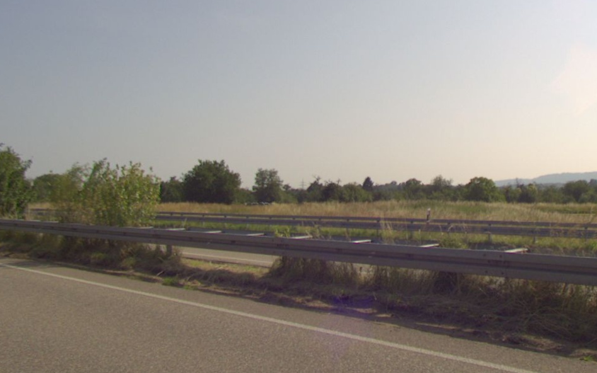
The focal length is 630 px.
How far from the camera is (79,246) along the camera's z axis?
1626 cm

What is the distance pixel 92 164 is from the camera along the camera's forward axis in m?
17.5

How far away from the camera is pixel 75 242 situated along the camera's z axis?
53.4ft

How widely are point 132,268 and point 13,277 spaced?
7.11ft

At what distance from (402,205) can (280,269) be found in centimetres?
4338

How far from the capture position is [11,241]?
19893 millimetres

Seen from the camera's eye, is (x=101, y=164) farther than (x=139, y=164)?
Yes

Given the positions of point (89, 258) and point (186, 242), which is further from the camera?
point (89, 258)

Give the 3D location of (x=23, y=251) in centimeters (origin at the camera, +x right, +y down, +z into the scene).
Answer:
(-731, 172, 1832)

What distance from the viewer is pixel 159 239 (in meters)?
13.1

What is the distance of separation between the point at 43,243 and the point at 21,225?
0.96m

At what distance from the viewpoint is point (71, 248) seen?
16.2 meters

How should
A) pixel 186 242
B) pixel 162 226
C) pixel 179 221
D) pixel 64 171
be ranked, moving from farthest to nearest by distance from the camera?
pixel 64 171
pixel 162 226
pixel 179 221
pixel 186 242

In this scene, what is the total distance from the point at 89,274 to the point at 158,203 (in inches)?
106

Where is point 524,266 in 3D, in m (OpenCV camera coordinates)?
(2.55, 0.89, 6.83)

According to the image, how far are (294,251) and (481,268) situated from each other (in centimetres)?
342

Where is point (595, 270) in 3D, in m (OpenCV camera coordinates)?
(3.10, 0.86, 6.21)

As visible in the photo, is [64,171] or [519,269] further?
[64,171]

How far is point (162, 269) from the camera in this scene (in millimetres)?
12683

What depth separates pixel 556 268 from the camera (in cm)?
653

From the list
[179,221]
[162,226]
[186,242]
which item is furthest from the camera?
[162,226]

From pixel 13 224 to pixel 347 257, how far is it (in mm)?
13308

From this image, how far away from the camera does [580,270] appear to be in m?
6.35
